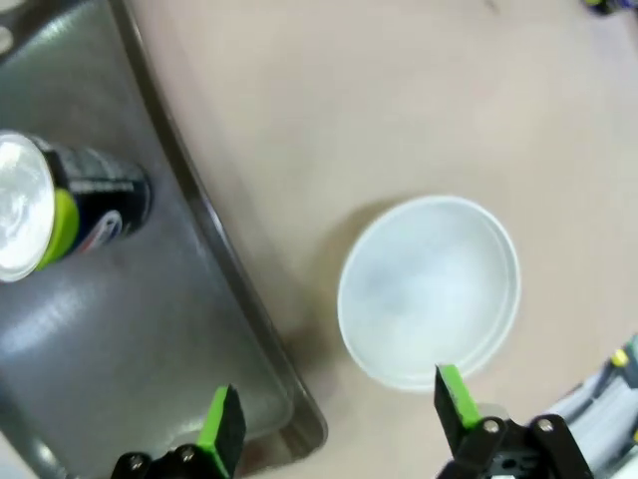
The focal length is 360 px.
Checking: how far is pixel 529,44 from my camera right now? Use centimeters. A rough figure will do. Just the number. 22
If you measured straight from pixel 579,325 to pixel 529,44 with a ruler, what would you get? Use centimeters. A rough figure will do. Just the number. 25
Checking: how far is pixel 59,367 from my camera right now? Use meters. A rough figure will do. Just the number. 0.19
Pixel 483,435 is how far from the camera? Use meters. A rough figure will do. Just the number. 0.08
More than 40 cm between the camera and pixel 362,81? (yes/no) no
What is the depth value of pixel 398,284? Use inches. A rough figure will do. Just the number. 9
